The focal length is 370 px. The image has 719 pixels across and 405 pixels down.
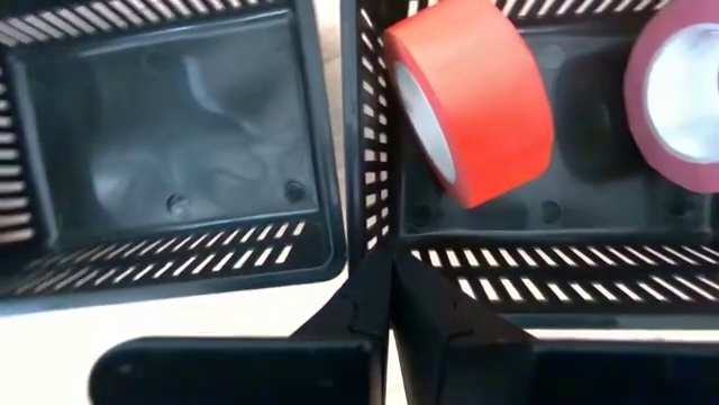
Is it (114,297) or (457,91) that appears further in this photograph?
(114,297)

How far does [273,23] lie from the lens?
15.1 cm

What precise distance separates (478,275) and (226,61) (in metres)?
0.131

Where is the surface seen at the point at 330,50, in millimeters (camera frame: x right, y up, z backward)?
(-11, 63, -150)

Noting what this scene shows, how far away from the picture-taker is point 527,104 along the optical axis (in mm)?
89

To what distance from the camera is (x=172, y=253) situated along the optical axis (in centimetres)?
14.3

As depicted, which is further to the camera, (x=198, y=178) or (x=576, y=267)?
(x=198, y=178)

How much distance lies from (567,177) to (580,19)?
0.059 meters

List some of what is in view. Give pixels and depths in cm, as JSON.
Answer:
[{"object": "red tape roll", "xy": [478, 96], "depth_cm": 8.9}]

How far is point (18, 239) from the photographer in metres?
0.158

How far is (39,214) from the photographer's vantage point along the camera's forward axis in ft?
0.537

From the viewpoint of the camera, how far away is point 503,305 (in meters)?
0.107

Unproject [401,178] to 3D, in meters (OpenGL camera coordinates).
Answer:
(0.018, 0.010, -0.146)

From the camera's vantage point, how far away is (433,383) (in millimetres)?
68

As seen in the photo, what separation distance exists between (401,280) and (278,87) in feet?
0.341

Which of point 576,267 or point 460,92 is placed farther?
point 576,267

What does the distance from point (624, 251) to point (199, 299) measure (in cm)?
17.7

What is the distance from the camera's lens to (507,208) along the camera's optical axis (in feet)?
0.487
